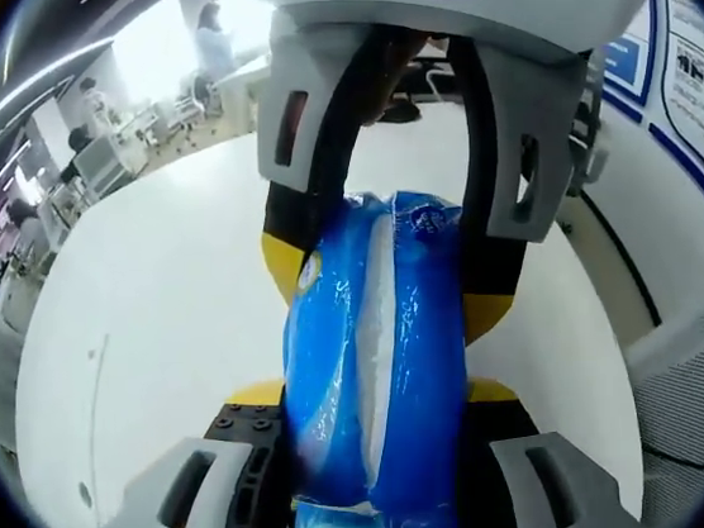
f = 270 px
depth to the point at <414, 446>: 2.4 inches.
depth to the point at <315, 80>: 2.6 inches.
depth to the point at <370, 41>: 2.2 inches.
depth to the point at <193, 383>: 7.5 inches.
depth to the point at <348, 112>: 3.1 inches.
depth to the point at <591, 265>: 37.6 inches.
